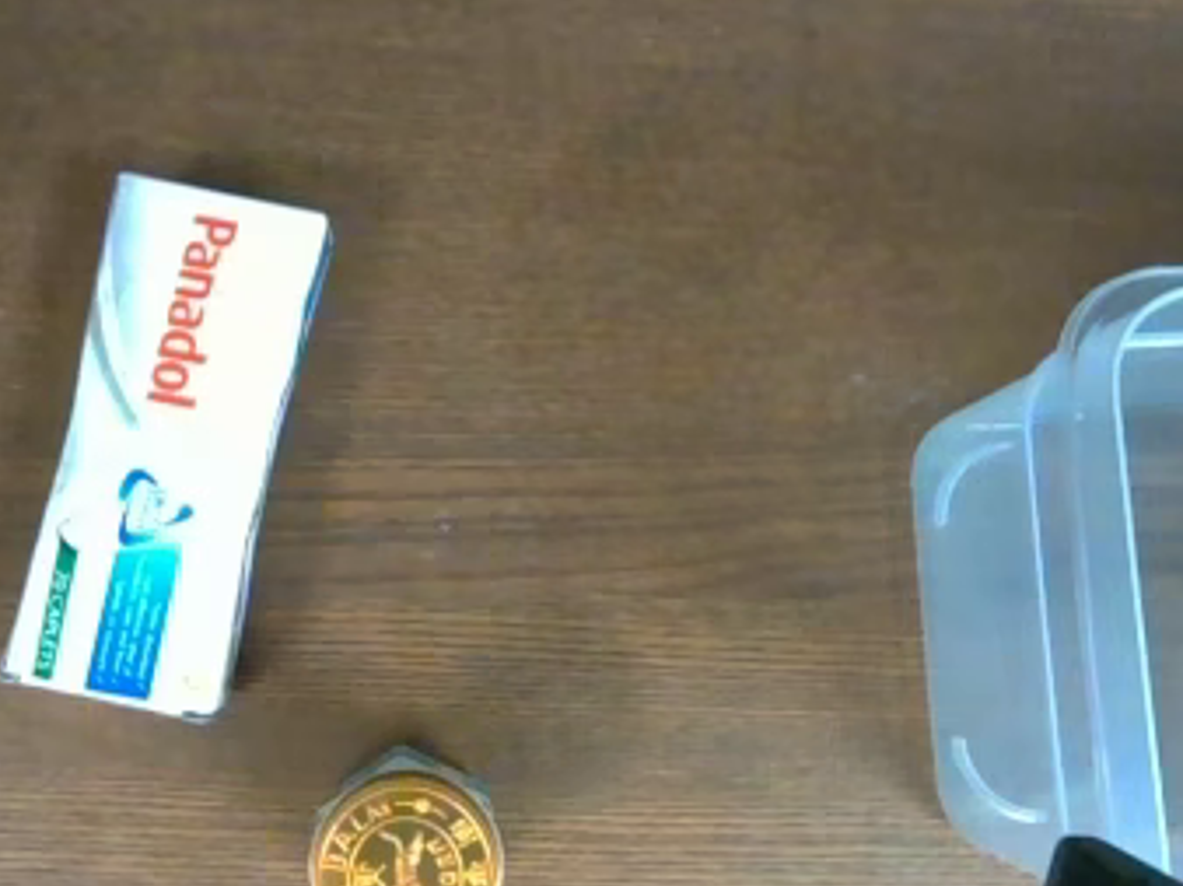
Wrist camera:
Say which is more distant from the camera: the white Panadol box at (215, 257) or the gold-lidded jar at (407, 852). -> The white Panadol box.
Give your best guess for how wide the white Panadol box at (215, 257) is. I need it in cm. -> 4.6 centimeters.
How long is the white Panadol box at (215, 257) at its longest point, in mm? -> 118 millimeters.
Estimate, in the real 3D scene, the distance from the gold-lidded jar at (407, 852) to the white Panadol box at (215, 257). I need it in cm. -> 14.2 centimeters.
